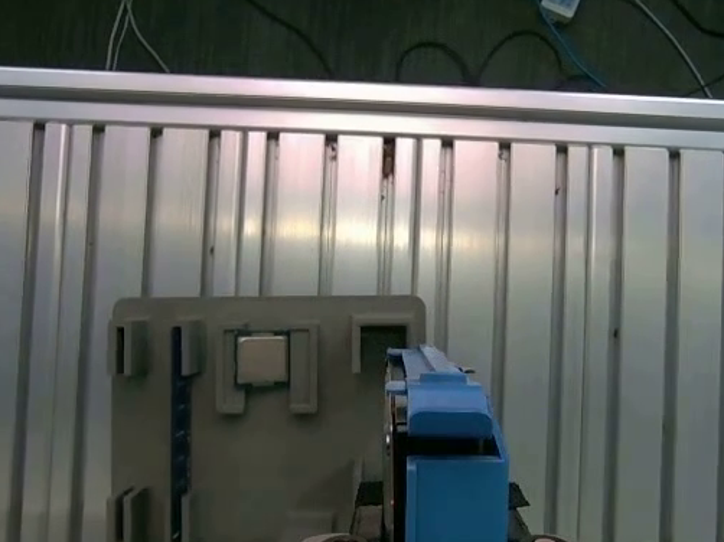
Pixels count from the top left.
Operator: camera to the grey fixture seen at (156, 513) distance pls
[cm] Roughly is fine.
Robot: 37 centimetres.
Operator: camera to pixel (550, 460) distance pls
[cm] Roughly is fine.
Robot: 38 centimetres.
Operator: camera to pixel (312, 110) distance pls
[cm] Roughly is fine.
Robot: 40 centimetres.
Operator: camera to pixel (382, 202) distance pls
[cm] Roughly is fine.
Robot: 40 centimetres.
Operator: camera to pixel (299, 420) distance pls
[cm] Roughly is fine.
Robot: 38 centimetres.
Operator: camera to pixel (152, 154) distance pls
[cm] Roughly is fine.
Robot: 41 centimetres.
